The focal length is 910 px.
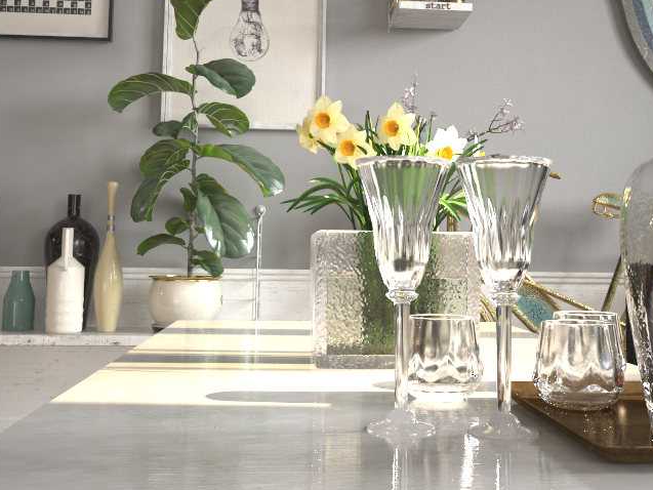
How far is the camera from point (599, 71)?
3.31 metres

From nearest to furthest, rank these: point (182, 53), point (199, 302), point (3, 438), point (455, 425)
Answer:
point (3, 438)
point (455, 425)
point (199, 302)
point (182, 53)

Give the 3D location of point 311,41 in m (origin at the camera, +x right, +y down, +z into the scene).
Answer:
(-0.06, -0.74, 3.24)

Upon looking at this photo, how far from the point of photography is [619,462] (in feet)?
2.14

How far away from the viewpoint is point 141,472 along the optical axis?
0.62 meters

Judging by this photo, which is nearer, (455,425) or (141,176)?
(455,425)

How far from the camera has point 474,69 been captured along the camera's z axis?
3289 millimetres

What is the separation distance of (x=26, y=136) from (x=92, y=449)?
8.93 ft

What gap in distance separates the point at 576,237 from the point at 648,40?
786 mm

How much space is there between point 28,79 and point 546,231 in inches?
76.3

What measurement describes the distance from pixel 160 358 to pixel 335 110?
1.39 ft

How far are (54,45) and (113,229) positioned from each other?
0.74 metres

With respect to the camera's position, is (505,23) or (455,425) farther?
(505,23)

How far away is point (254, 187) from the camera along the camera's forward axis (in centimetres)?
325

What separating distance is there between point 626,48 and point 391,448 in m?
2.97

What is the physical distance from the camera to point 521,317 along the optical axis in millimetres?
3083

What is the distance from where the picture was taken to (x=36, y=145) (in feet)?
10.6

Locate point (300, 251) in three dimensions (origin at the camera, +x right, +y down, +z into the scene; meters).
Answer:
(-0.09, 0.02, 3.25)

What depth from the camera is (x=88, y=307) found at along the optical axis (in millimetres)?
3107

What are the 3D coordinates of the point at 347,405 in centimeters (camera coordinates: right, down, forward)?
(2, 15, 89)

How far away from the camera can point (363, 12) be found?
10.7 feet

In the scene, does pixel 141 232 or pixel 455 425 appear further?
pixel 141 232

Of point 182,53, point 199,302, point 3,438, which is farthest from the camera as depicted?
point 182,53
